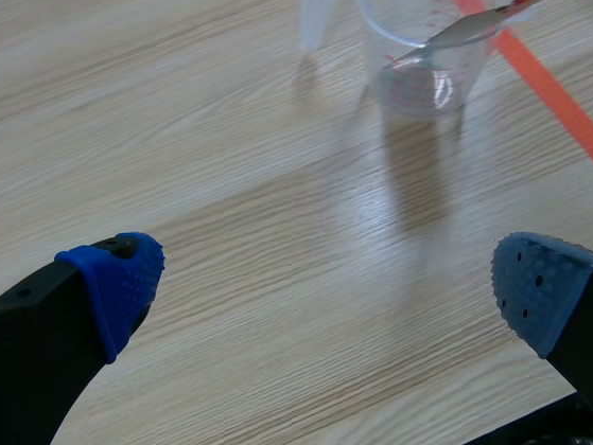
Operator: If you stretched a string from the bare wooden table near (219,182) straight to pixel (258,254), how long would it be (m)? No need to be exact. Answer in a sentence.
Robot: The bare wooden table near (219,182) and pixel (258,254) are 0.07 metres apart.
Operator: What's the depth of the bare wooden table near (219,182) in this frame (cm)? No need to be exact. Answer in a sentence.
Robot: The range from the camera to the bare wooden table near (219,182) is 31 centimetres.
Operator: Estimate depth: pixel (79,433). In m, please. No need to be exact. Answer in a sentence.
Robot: From the lens, pixel (79,433) is about 0.25 metres away.
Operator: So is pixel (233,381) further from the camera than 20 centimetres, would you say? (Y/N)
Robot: Y
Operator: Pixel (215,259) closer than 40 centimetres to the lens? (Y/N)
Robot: Y
